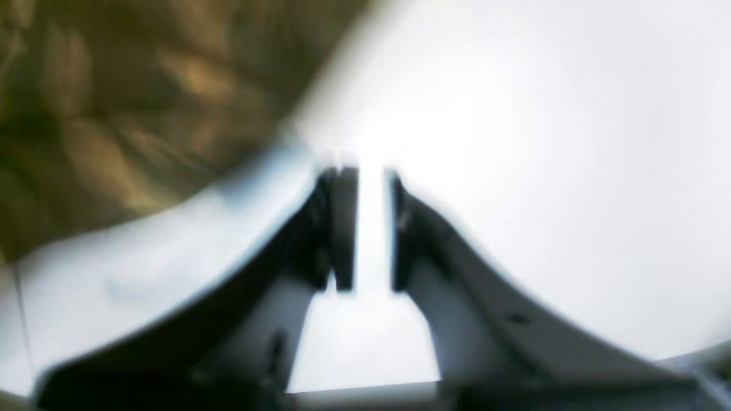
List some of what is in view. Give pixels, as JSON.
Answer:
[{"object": "t-shirt", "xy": [113, 96]}]

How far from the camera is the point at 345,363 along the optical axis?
219 mm

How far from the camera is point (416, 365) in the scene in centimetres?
23.4

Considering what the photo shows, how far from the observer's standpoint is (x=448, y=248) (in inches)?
2.87
